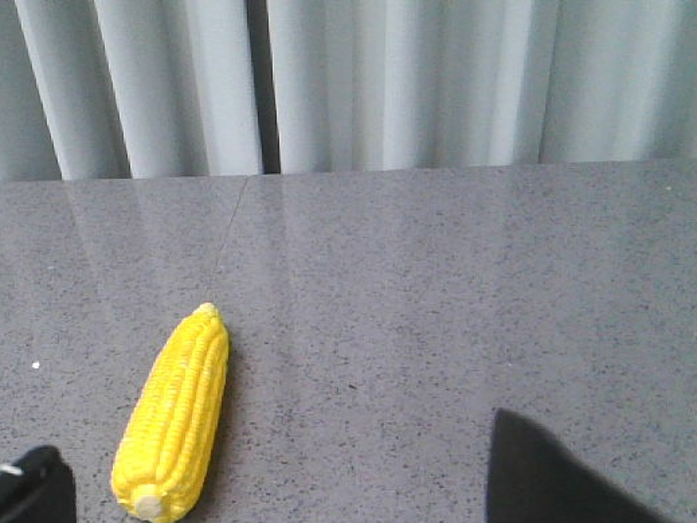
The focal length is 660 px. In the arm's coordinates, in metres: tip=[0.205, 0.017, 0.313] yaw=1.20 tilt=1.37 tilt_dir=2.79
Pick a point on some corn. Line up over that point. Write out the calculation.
Corn: at (176, 410)
Spot straight below the gripper: below the picture
Error right in the picture ≈ -0.074 m
Error up in the picture ≈ 0.196 m
Picture right, in the arm's axes = (cos(yaw), sin(yaw)) = (cos(1.20), sin(1.20)) = (0.362, 0.932)
Picture up, in the arm's axes = (-sin(yaw), cos(yaw)) = (-0.932, 0.362)
Move = error right × picture right + error up × picture up = -0.074 × (0.362, 0.932) + 0.196 × (-0.932, 0.362) = (-0.209, 0.002) m
Target = tip + move = (0.205, 0.017) + (-0.209, 0.002) = (-0.004, 0.019) m
Distance to move = √((-0.209)² + 0.002²) = 0.209 m
Lined up before moving (within 0.02 m)? 0.209 ≥ 0.02, so no
